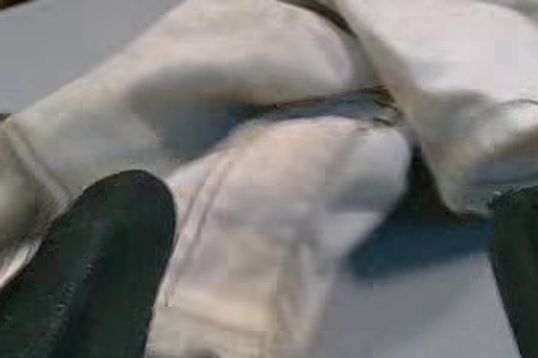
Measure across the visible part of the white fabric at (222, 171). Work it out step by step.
Physical size: about 11.9 cm
Endpoints: (140, 37), (315, 323)
Size in pixels = sqrt((315 - 140)^2 + (323 - 37)^2) = 335 px
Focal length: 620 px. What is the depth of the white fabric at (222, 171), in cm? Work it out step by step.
Depth = focal length * physical size / size in pixels = 620 * 11.9 / 335 = 22.0 cm
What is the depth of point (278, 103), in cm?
23.1
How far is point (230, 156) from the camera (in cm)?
20.6
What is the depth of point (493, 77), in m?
0.22
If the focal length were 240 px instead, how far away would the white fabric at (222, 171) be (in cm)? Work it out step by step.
Depth = focal length * physical size / size in pixels = 240 * 11.9 / 335 = 8.5 cm
